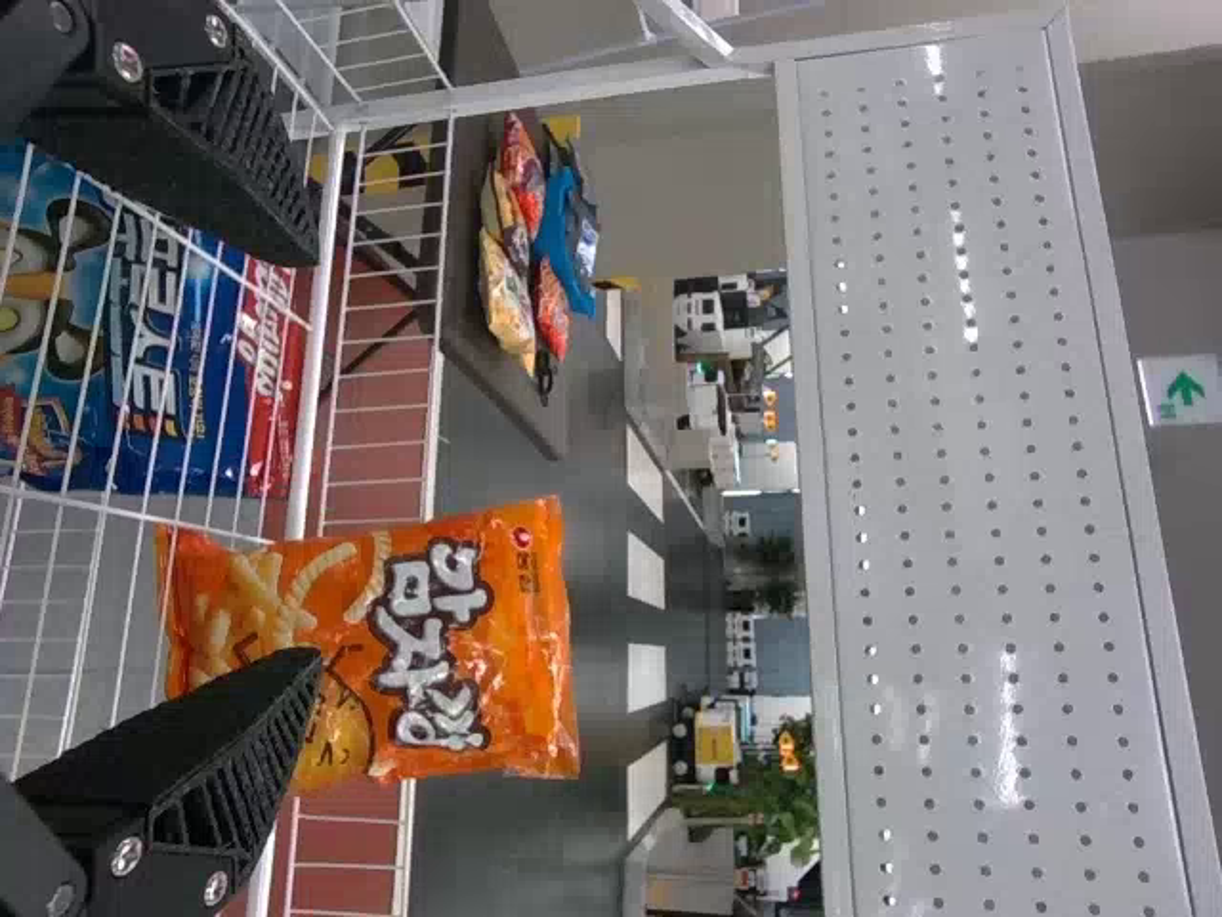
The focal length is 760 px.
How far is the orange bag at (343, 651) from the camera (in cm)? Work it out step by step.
Physical span ≈ 21.5 cm
Edge pixels: (170, 664), (567, 636)
Span in the image = √((567 − 170)² + (664 − 636)²) = 398 px
Depth = focal length × physical span ÷ span in the image = 760 × 21.5 ÷ 398 = 41.1 cm
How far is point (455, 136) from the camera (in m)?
1.30
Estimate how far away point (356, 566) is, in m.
0.42
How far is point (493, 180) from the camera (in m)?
1.35
